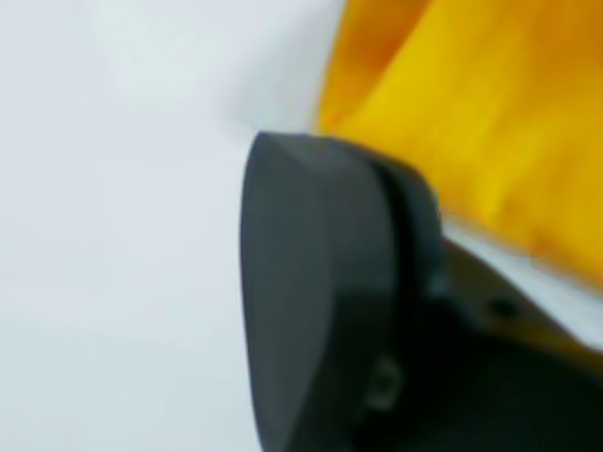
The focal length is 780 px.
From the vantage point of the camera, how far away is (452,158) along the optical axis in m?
0.173

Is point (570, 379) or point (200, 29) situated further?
point (200, 29)

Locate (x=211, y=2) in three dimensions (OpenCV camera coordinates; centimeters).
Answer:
(-2.0, -5.0, 17.3)

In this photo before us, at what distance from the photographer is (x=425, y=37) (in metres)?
0.170

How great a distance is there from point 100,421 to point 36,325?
2.8 cm

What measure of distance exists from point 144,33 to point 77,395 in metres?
0.086

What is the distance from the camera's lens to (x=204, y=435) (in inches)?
7.13

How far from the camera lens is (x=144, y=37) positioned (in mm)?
172

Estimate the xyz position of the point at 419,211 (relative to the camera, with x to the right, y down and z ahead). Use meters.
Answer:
(0.011, -0.001, 0.087)

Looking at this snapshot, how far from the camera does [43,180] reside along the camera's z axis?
173 millimetres

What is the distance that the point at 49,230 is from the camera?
0.175m

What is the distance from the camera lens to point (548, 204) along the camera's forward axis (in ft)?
0.576

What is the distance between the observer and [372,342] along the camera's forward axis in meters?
0.083

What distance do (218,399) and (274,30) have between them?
3.31 inches

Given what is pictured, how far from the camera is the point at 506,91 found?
0.567 ft

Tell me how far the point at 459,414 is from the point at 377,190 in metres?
0.024

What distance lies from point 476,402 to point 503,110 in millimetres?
103

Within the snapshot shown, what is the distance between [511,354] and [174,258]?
11.1 centimetres

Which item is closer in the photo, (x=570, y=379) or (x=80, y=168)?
(x=570, y=379)

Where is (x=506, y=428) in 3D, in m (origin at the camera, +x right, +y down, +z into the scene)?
(0.018, 0.019, 0.079)
